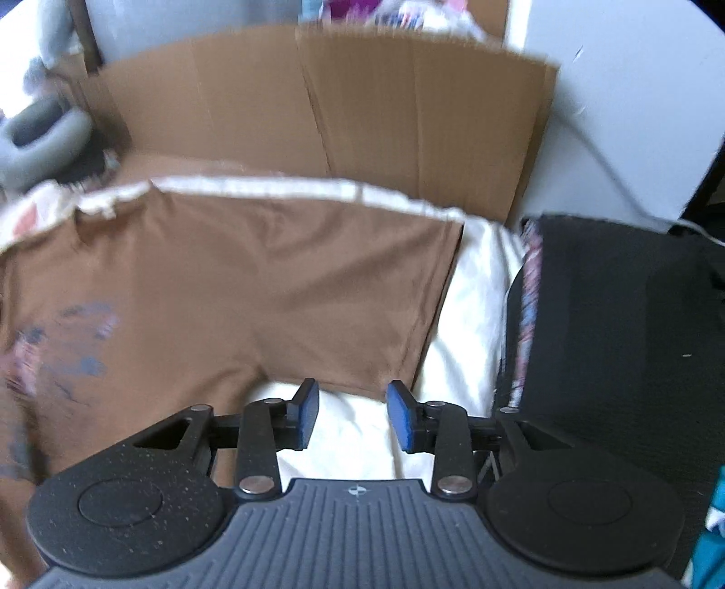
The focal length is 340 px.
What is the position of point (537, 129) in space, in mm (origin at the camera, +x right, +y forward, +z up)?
(153, 232, 155)

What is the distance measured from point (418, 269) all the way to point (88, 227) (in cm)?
48.6

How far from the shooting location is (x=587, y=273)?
174 millimetres

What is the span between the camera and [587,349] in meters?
0.16

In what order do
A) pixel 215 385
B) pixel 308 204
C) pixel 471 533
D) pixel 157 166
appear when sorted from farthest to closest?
pixel 157 166 > pixel 308 204 > pixel 215 385 > pixel 471 533

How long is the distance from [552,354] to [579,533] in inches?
5.49

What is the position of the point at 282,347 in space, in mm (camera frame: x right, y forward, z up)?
(-66, 278, -33)

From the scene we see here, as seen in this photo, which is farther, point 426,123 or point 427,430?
point 426,123

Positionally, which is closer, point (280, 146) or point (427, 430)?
point (427, 430)

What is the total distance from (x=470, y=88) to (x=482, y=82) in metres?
0.01

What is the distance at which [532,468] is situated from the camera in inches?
2.25

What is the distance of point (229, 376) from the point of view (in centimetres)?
26.5

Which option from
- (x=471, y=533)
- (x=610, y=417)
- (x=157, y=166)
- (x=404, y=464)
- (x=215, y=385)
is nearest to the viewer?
(x=471, y=533)

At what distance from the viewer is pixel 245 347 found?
279mm

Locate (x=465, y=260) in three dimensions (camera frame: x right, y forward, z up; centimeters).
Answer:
(10.1, 31.3, 4.7)

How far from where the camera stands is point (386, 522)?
0.157 feet

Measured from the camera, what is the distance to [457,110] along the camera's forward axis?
0.824 ft

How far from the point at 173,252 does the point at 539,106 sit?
401 mm

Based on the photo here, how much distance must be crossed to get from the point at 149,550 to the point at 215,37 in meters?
0.49

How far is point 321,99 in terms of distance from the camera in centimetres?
30.5

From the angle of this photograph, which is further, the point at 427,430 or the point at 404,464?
the point at 404,464

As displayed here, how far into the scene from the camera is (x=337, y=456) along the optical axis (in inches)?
9.19

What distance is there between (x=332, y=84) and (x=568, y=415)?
1.115 feet
